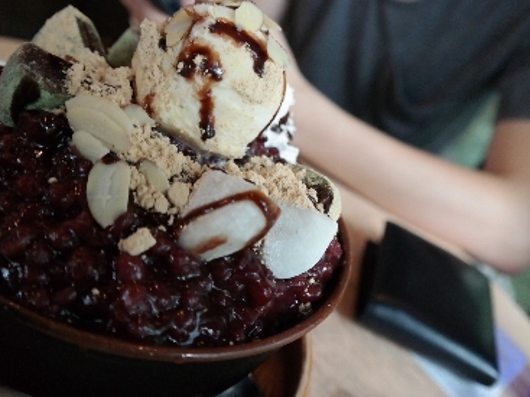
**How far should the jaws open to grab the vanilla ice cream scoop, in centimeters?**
6.0 cm

